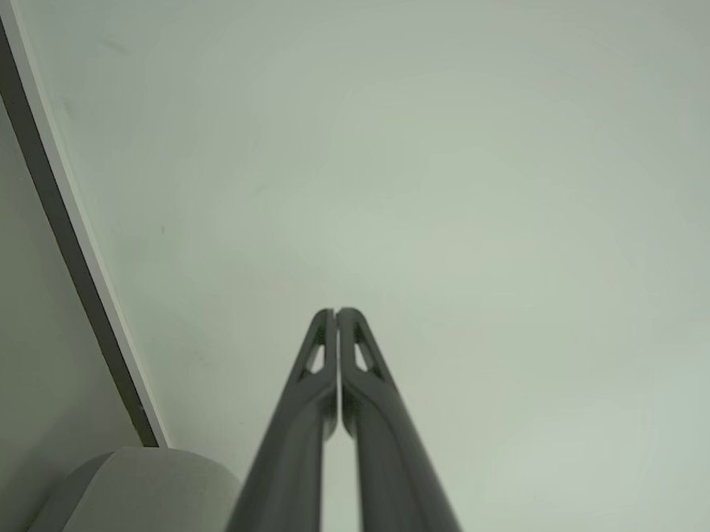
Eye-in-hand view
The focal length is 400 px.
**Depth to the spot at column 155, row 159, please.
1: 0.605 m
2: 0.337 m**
1: 0.605 m

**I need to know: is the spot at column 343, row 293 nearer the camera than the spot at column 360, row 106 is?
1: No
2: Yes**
1: No

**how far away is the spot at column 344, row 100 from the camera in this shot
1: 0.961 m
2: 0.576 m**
2: 0.576 m

